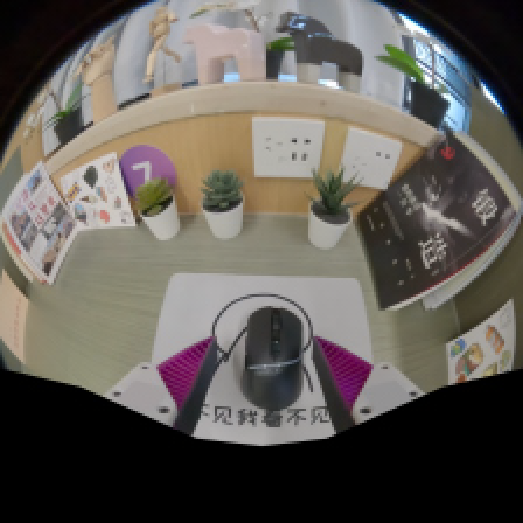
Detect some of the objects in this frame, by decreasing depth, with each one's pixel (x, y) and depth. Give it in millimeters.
- small potted succulent: [157, 206], 255 mm
- small potted succulent: [330, 218], 252 mm
- small potted succulent: [222, 199], 250 mm
- purple round sign: [138, 164], 244 mm
- white power socket: [283, 148], 227 mm
- white power socket: [372, 157], 222 mm
- black computer mouse: [274, 372], 155 mm

